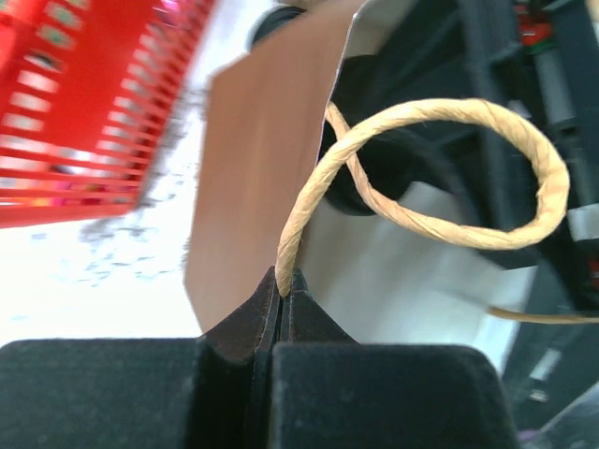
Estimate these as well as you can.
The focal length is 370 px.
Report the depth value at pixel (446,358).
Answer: Around 33 mm
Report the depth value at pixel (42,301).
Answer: Around 476 mm
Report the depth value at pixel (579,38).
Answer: Around 109 mm
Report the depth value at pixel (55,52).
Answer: Around 258 mm
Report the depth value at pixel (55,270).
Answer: Around 474 mm
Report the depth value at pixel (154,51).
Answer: Around 364 mm
